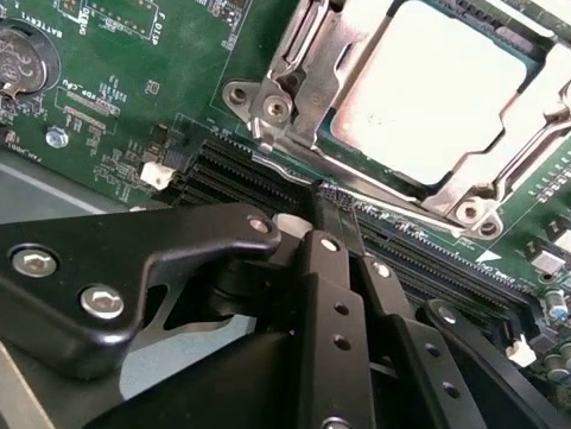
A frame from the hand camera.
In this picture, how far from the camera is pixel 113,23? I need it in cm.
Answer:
14.2 cm
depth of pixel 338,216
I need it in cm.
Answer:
14.6 cm
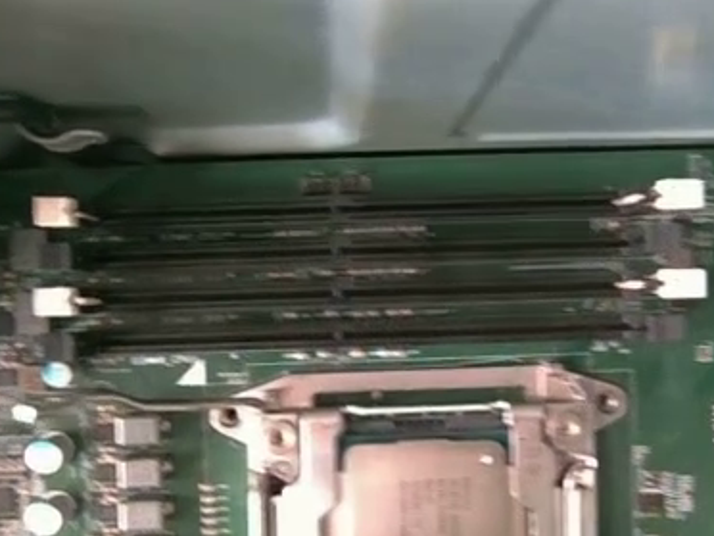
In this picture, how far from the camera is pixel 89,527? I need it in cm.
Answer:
18.5 cm
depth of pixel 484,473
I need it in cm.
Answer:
18.0 cm
